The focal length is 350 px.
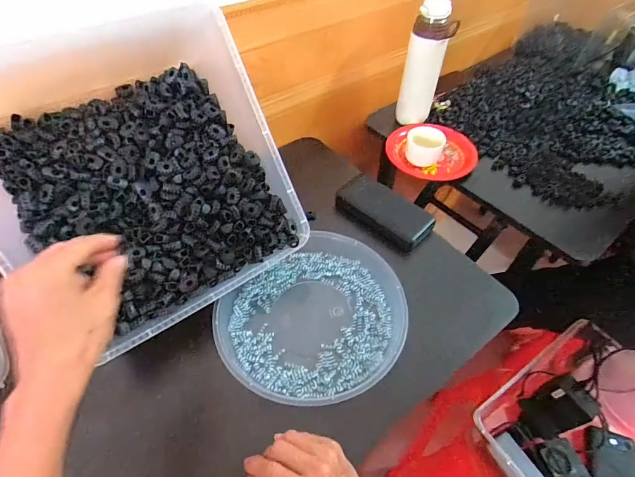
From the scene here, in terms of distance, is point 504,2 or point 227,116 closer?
point 227,116

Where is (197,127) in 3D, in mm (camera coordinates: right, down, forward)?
(-154, -143, 457)

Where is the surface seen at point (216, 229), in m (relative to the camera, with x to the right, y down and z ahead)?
(-0.125, -0.011, 0.436)

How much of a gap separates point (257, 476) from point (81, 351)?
188 mm

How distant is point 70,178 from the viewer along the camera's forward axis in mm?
419

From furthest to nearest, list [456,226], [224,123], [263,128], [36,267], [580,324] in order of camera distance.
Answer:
[456,226], [580,324], [224,123], [263,128], [36,267]

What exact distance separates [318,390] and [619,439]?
0.586 meters

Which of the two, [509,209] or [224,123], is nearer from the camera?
[224,123]

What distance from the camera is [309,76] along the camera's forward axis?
2.171ft

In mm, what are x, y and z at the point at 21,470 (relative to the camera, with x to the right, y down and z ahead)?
(-180, 141, 214)

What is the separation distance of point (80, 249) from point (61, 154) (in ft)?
0.732

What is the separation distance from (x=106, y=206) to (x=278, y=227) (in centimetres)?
20.4

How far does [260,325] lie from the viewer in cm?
45.5

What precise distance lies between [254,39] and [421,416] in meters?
0.966

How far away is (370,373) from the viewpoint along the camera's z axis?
1.338 feet

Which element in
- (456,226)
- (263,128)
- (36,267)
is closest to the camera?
(36,267)

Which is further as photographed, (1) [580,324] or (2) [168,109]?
(1) [580,324]

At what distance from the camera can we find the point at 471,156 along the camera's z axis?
0.665 m

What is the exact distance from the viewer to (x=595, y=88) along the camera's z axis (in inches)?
32.05

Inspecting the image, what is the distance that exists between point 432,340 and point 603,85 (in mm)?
735

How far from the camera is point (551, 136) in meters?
0.705

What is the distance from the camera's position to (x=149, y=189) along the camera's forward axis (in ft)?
1.421

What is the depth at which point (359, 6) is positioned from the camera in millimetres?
625
